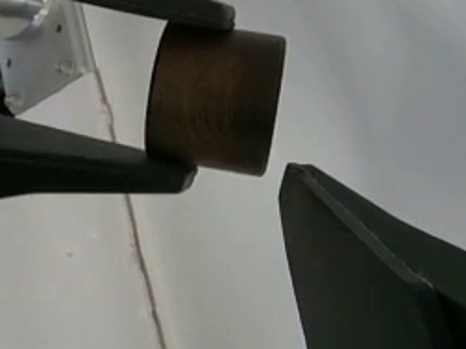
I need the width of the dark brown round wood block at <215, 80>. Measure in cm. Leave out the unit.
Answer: 2.9
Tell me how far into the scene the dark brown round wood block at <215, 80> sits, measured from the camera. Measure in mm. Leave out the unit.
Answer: 169
